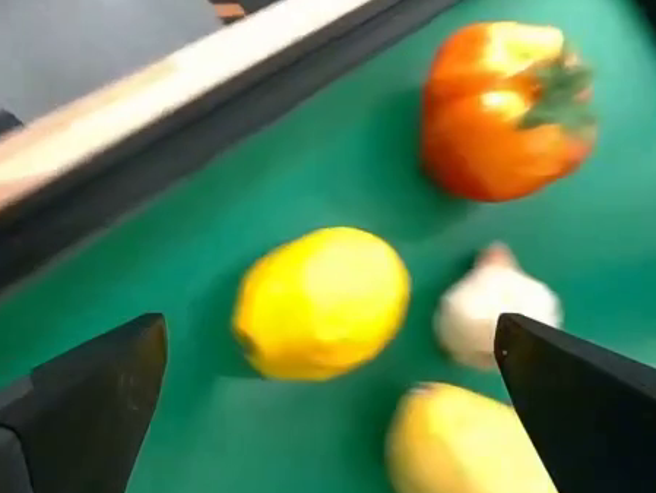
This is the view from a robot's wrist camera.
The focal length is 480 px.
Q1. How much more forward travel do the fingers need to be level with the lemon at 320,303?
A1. Approximately 0.034m.

